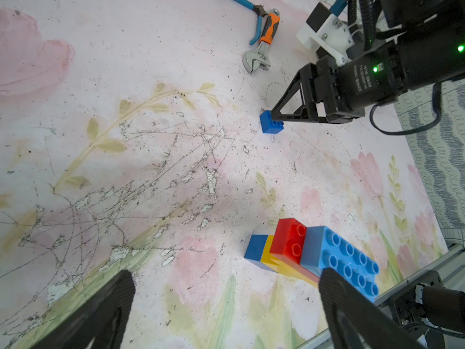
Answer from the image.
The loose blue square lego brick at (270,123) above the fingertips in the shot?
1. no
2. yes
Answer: 2. yes
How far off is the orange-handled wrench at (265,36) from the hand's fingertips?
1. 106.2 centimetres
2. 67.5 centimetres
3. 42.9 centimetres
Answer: 3. 42.9 centimetres
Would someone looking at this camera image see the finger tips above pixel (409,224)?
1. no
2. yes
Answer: 1. no
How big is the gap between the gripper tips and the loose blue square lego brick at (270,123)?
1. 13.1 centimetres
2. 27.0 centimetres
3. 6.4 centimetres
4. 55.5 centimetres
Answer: 2. 27.0 centimetres
